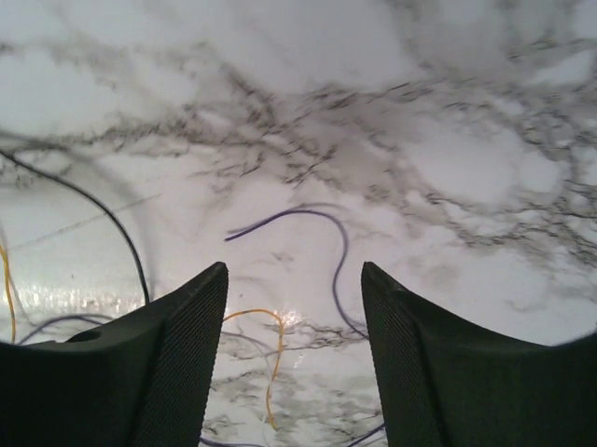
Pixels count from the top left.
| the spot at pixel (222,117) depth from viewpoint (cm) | 20.3 |
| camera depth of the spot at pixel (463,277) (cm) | 25.5 |
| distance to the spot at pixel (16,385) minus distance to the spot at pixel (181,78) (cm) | -15.2 |
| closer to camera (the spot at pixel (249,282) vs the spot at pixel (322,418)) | spot at pixel (249,282) |
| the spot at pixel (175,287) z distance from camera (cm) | 22.8 |
